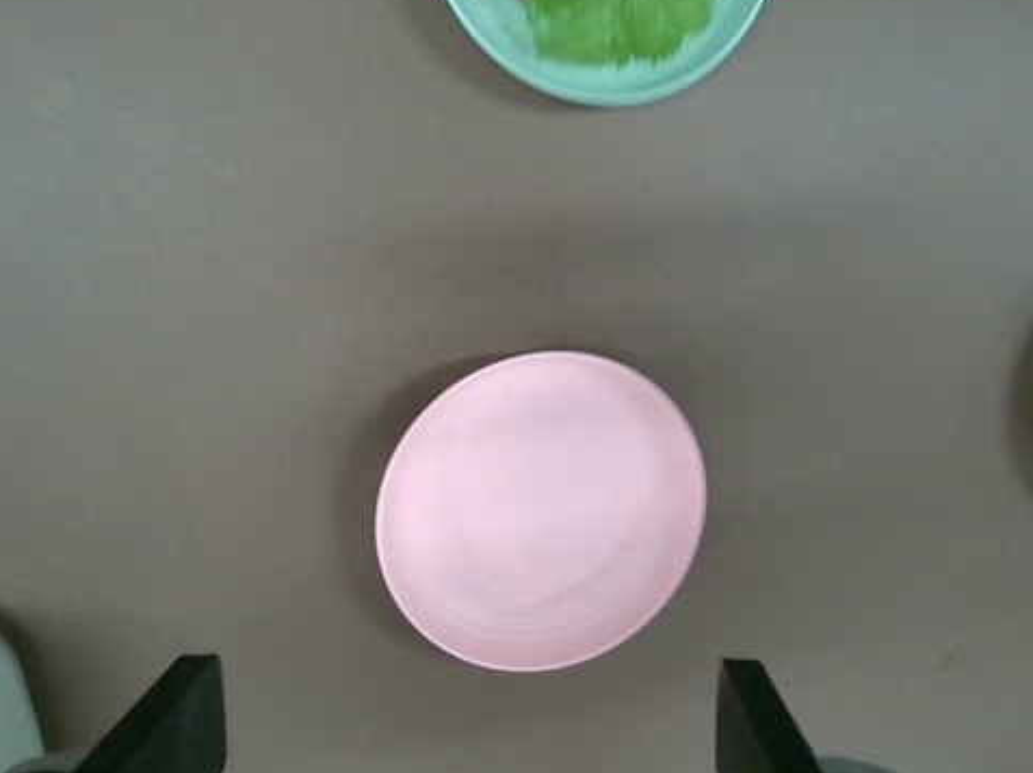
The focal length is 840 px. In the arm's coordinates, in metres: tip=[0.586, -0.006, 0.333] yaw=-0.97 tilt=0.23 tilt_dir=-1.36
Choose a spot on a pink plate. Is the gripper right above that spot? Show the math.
Pink plate: pixel (542, 509)
Going straight down, the gripper lands at: (379, 405)
Gap right in the image ≈ 0.095 m
Gap up in the image ≈ -0.071 m
Image right, in the arm's axes = (cos(yaw), sin(yaw)) = (cos(-0.97), sin(-0.97)) = (0.565, -0.825)
Image up, in the arm's axes = (-sin(yaw), cos(yaw)) = (0.825, 0.565)
Move = gap right × image right + gap up × image up = 0.095 × (0.565, -0.825) + (-0.071) × (0.825, 0.565) = (-0.005, -0.118) m
Goal = tip + move = (0.586, -0.006) + (-0.005, -0.118) = (0.581, -0.124) m
Distance to move = √((-0.005)² + (-0.118)²) = 0.118 m
Lined up (within 0.02 m)? 0.118 ≥ 0.02, so no
